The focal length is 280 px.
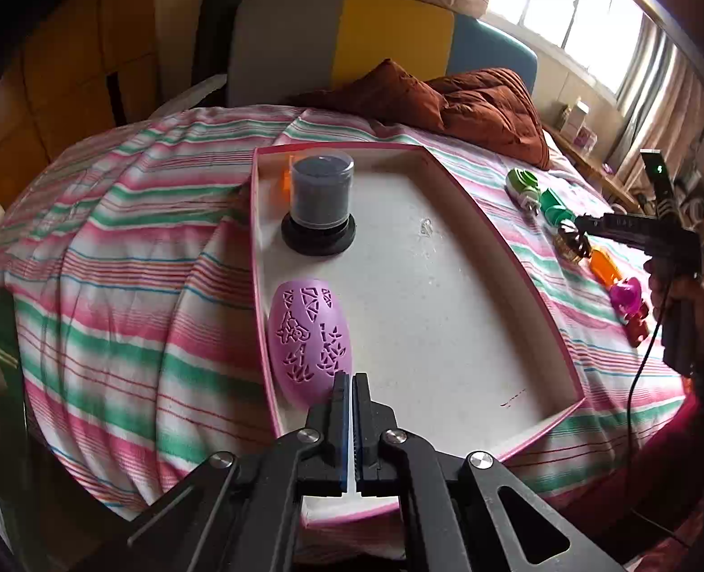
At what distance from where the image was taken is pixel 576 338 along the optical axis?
0.20 meters

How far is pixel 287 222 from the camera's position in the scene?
197 mm

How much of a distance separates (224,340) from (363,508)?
12.2cm

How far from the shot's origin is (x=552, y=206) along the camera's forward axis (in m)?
0.30

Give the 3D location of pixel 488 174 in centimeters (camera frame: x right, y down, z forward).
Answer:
(20.2, -17.0, 35.3)

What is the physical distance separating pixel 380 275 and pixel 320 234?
5.1 centimetres

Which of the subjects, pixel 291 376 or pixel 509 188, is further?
pixel 509 188

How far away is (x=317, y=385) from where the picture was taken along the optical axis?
0.11 meters

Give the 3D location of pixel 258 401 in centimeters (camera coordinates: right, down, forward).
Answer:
(-5.1, 6.2, 13.5)

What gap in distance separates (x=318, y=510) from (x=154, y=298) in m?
0.17

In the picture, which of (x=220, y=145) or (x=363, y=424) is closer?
(x=363, y=424)

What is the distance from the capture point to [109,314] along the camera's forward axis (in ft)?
0.49

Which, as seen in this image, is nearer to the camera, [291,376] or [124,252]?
[291,376]

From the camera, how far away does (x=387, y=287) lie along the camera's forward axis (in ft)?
0.63

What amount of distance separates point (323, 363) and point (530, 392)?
0.487 feet

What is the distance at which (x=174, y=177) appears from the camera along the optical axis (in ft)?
0.84

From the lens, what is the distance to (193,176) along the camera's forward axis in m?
0.26

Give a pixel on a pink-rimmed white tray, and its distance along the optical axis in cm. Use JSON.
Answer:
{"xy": [440, 335], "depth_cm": 17.3}
